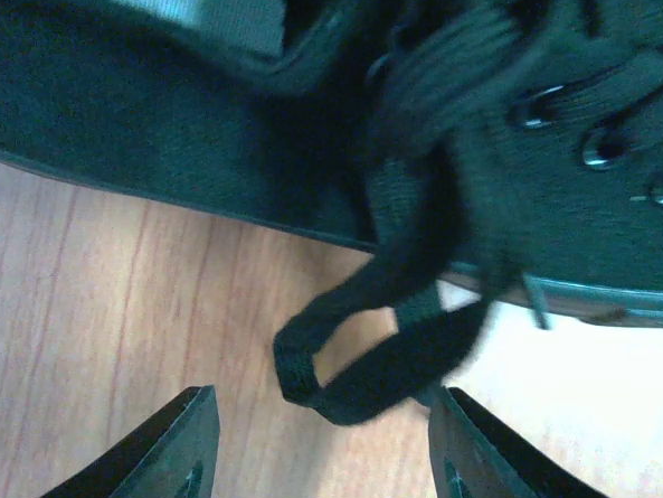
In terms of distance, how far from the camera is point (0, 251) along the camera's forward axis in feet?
0.370

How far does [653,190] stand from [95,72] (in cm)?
10.3

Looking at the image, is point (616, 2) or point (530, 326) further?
point (530, 326)

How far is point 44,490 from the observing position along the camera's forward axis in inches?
4.66

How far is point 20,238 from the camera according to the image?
0.113 meters

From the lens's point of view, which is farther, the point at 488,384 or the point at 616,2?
the point at 488,384

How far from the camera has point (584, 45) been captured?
70 mm

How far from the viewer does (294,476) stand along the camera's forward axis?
0.401 ft

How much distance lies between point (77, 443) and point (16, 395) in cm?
2.1

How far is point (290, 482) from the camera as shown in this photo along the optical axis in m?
0.122

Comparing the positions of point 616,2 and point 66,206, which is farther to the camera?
point 66,206

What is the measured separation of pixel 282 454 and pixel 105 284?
6.8cm

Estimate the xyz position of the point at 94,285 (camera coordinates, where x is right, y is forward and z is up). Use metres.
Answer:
(-0.064, 0.115, -0.010)

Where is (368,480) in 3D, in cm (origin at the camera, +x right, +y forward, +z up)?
(1.1, 12.3, -6.6)

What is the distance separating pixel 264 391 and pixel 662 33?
11.4 centimetres

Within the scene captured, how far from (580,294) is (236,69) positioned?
0.080 meters

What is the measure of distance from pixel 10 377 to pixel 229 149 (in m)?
0.095

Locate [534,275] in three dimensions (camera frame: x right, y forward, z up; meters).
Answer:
(0.042, 0.091, -0.006)

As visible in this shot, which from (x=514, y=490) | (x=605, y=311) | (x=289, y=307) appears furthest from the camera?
(x=289, y=307)

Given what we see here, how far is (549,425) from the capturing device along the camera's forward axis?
12.5 cm

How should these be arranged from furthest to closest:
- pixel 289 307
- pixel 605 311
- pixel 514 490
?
pixel 289 307
pixel 605 311
pixel 514 490

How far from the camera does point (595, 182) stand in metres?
0.084

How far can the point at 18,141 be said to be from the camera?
7.7 cm
